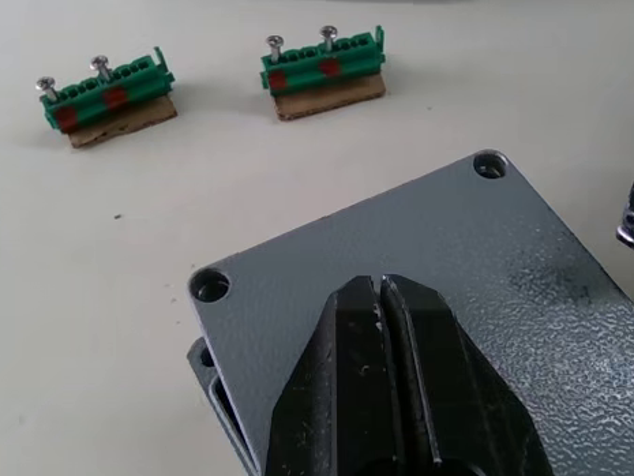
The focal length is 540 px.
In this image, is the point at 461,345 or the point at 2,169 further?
the point at 2,169

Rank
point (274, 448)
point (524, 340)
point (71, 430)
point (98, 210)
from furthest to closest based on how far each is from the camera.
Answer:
1. point (98, 210)
2. point (71, 430)
3. point (524, 340)
4. point (274, 448)

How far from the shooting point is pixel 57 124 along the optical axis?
7.87 inches

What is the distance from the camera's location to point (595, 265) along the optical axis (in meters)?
0.109

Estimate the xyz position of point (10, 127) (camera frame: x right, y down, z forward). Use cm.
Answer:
(-12.2, -4.4, 21.4)

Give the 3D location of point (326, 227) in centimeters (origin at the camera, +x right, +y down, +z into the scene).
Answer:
(0.2, -0.2, 11.6)

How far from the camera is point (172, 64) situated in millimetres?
229

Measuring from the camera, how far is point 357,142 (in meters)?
0.202

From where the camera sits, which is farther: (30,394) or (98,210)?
(98,210)

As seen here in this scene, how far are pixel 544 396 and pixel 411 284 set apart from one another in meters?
0.031

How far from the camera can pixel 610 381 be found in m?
0.095

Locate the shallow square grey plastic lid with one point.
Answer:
(465, 319)

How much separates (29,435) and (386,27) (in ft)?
0.666

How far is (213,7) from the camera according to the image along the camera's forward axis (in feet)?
0.814

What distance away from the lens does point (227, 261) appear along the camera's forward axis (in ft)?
0.365

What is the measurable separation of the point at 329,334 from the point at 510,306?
0.044 metres

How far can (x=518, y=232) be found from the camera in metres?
0.113
